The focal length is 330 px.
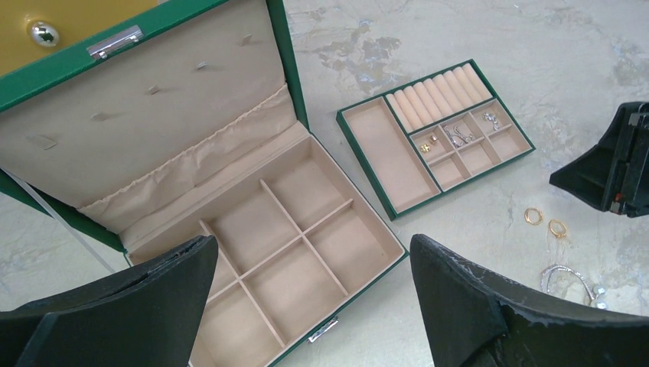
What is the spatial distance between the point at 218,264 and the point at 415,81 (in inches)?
13.45

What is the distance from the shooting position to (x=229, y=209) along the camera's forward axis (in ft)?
1.254

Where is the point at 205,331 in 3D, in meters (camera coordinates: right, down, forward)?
(-0.131, 0.154, 0.346)

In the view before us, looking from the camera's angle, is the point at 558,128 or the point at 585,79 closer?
the point at 558,128

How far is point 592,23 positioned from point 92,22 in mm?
706

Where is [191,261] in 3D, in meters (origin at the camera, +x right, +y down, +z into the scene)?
(-0.050, 0.027, 0.120)

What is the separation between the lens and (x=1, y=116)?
196 mm

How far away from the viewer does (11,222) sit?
370 mm

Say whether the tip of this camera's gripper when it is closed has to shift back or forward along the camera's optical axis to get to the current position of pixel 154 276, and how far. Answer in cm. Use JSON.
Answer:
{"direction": "back", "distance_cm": 5.4}

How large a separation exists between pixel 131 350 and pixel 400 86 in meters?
0.453

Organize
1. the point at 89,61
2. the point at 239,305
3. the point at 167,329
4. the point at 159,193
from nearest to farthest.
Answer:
the point at 167,329
the point at 89,61
the point at 159,193
the point at 239,305

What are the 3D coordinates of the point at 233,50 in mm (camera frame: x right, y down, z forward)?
(-77, -109, 263)

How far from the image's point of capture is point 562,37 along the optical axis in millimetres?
519

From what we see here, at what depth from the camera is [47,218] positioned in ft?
1.230

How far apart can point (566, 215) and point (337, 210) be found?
30.3 cm

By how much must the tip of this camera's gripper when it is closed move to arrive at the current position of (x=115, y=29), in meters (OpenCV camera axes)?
(-0.124, -0.122, 0.052)

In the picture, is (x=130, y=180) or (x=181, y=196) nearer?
(x=130, y=180)

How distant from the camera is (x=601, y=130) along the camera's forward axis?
46.9 centimetres

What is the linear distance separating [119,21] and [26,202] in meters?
0.209

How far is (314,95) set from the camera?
452 mm

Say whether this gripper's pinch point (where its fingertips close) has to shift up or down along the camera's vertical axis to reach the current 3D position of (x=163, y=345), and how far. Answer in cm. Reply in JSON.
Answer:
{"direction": "down", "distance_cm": 2.4}

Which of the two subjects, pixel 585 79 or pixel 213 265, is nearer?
pixel 213 265

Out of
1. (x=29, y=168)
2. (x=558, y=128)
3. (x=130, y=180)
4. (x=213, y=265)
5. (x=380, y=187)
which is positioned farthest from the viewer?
(x=558, y=128)

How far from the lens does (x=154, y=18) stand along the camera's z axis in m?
0.205

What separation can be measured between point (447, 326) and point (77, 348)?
96 millimetres

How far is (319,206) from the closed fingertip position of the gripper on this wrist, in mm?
251

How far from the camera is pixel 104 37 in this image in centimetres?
19.8
